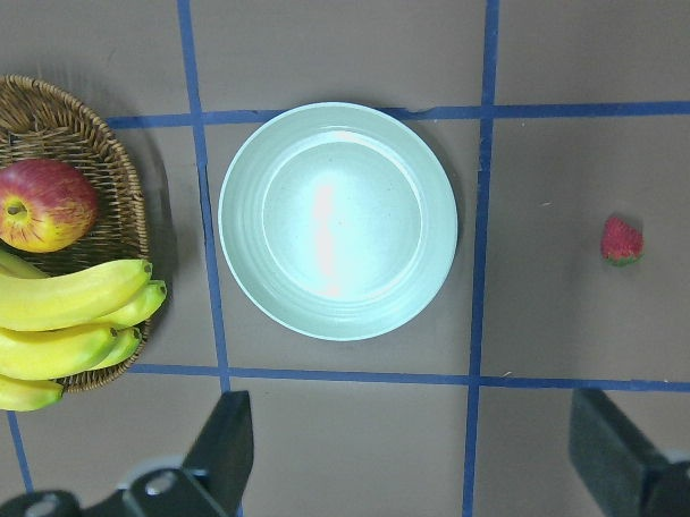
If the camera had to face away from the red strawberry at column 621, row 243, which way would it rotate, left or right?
left
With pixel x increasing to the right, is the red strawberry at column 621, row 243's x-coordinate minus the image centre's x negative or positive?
positive
